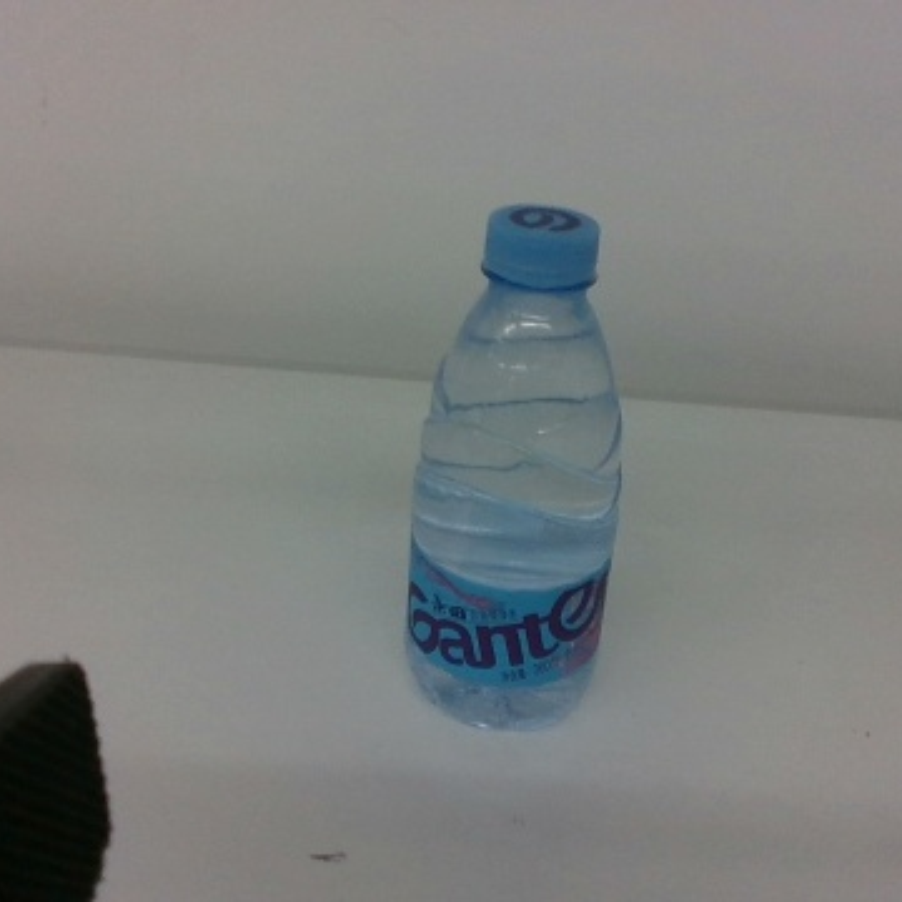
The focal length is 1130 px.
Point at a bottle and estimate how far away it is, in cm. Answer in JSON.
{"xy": [517, 472], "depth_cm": 32.9}
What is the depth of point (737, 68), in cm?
55.8
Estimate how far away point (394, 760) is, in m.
0.37
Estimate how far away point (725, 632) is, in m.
0.44
